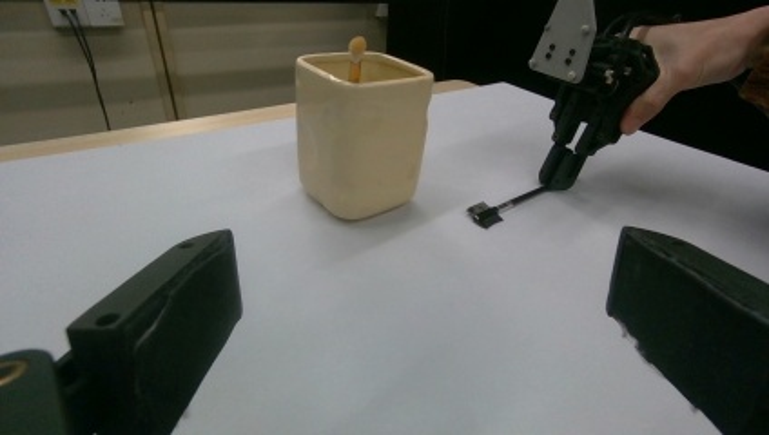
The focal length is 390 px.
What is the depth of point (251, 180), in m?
0.352
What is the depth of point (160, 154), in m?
0.373
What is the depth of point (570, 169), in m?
0.371
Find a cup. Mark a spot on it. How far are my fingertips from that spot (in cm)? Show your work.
Where the fingertips would meet: pixel (421, 240), depth ≈ 11.2 cm
Cup: pixel (361, 120), depth ≈ 25.8 cm
Ahead = object depth - fingertip depth = 25.8 - 11.2 = 14.6 cm
Right of the fingertips ≈ -2.5 cm
Down from the fingertips ≈ -7.0 cm
Distance = √(ahead² + right² + down²) = √(14.6² + (-2.5)² + (-7.0)²) = 16.4 cm
